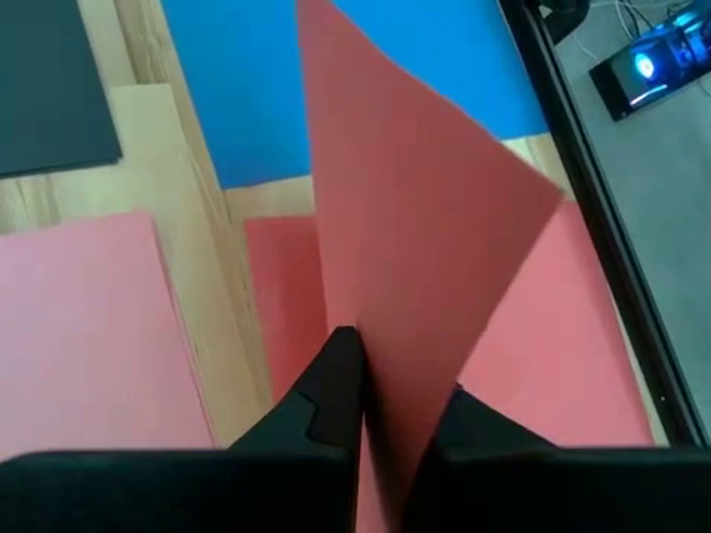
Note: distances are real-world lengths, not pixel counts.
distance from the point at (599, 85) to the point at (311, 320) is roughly 7 feet
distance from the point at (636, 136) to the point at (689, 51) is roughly 1 foot
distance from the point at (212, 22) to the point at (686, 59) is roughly 7 feet
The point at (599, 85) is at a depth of 6 feet.
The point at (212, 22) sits 1 foot from the camera.
